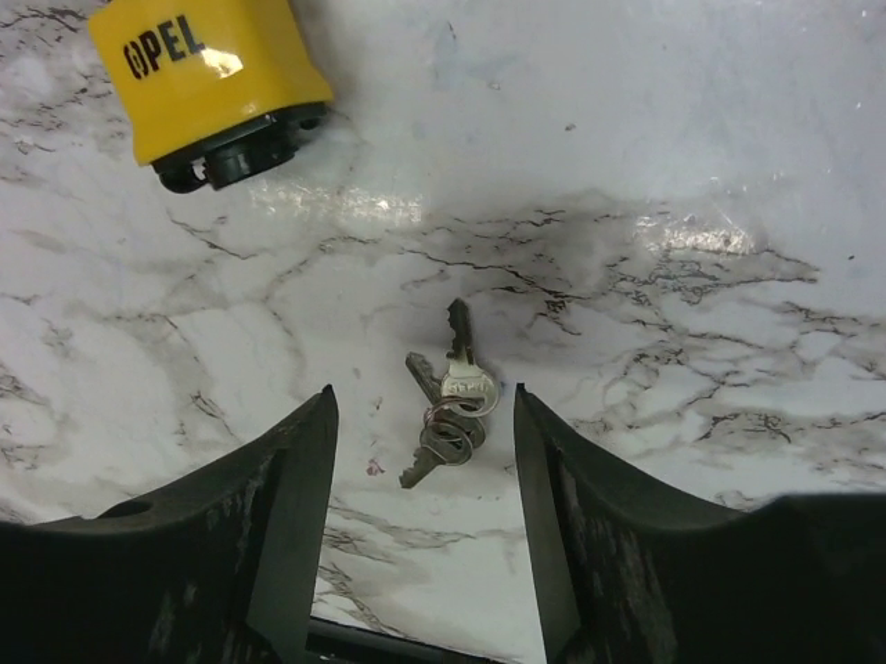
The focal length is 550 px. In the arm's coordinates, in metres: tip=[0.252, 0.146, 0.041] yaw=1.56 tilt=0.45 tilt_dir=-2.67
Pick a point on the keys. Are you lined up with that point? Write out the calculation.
Keys: at (436, 400)
Where the gripper would land: (446, 355)
Error right in the picture: about -0.004 m
Error up in the picture: about -0.018 m
Picture right, in the arm's axes = (cos(yaw), sin(yaw)) = (cos(1.56), sin(1.56)) = (0.011, 1.000)
Picture up, in the arm's axes = (-sin(yaw), cos(yaw)) = (-1.000, 0.011)
Move = error right * picture right + error up * picture up = -0.004 * (0.011, 1.000) + (-0.018) * (-1.000, 0.011) = (0.018, -0.004) m
Goal = tip + move = (0.252, 0.146) + (0.018, -0.004) = (0.270, 0.142) m
Length of the move = sqrt(0.018^2 + (-0.004)^2) = 0.018 m
Lined up (within 0.02 m)? 0.018 < 0.02, so yes
